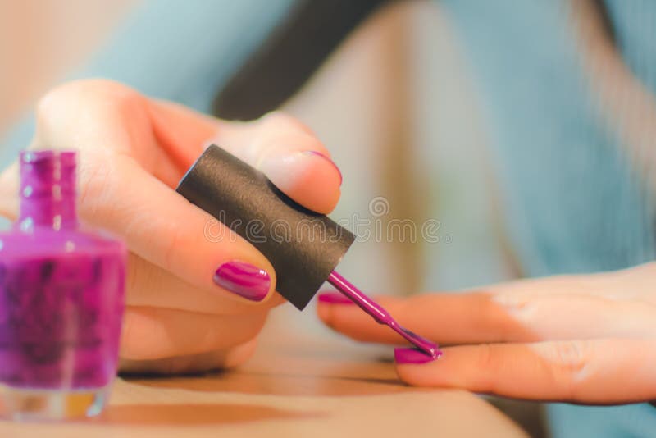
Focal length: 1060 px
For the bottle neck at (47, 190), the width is 1 cm.
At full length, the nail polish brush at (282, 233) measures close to 7 cm.
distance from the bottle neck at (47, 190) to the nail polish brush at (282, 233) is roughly 6 cm
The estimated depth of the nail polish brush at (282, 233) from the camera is 23 cm.
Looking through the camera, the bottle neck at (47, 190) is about 20 cm away.
